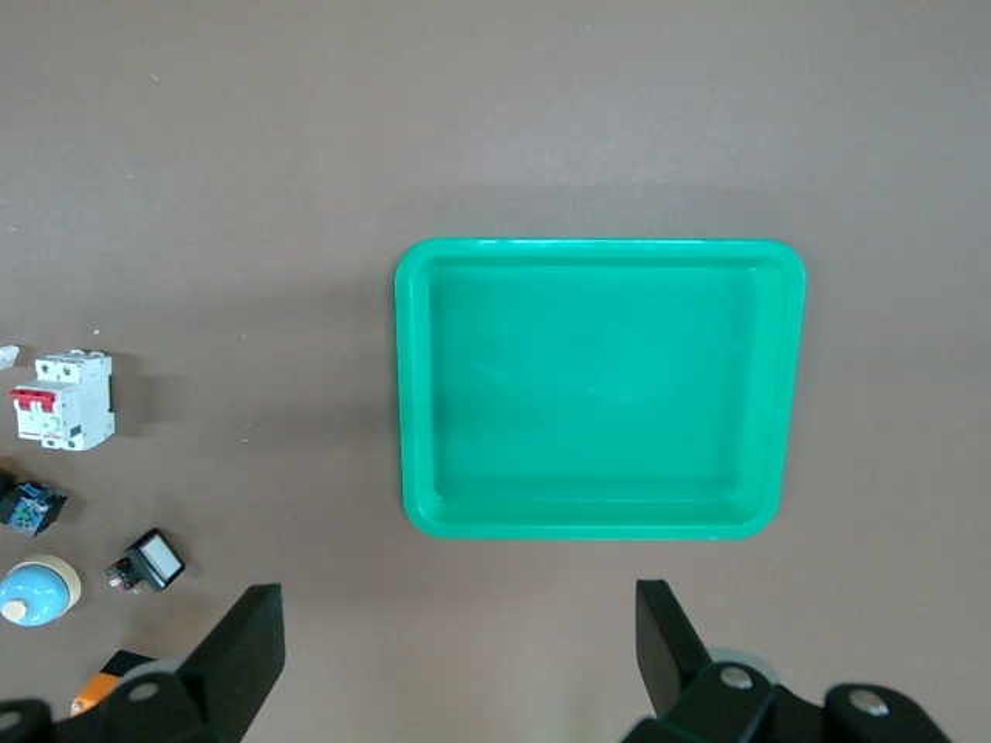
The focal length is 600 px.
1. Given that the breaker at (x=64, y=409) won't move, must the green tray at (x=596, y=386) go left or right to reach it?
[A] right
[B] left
B
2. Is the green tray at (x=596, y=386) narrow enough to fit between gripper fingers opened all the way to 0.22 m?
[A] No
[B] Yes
A
